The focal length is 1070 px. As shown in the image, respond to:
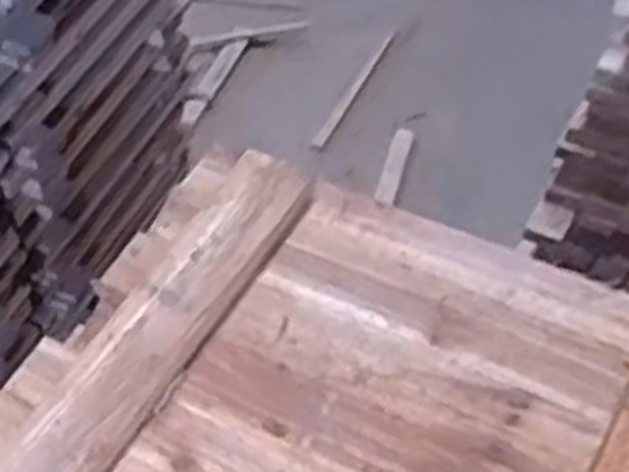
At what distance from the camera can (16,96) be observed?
1340 mm

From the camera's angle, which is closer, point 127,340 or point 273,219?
point 127,340

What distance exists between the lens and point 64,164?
5.023ft

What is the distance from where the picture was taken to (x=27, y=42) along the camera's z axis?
1.314 m

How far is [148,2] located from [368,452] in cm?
110.3

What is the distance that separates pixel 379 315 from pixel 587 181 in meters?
0.567

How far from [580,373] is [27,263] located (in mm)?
943

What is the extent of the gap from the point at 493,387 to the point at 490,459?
58 millimetres

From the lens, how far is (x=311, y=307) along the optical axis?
81.9 cm

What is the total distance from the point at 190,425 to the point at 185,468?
0.118ft

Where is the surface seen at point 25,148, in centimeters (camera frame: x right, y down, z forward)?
(-38.6, -12.0, 141.3)

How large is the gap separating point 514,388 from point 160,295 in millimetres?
261

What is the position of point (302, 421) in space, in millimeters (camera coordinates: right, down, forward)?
(-8, 129, 746)

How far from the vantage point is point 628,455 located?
73.4cm

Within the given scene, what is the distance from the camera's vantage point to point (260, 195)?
0.865 metres

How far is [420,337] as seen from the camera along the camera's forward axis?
31.79 inches

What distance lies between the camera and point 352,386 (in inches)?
30.33

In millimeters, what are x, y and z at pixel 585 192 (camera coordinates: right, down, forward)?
(306, -46, 1315)

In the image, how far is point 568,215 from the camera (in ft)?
4.309
